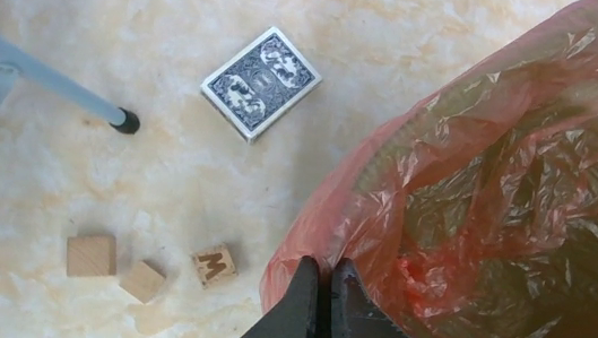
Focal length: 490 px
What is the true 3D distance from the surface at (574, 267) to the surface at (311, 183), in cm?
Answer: 23.2 centimeters
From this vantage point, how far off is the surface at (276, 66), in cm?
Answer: 44.7 centimeters
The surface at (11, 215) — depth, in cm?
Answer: 39.7 centimeters
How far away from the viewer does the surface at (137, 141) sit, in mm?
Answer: 428 millimeters
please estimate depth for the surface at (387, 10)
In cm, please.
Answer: 50.3 centimeters
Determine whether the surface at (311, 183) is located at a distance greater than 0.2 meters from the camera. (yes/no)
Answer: Yes
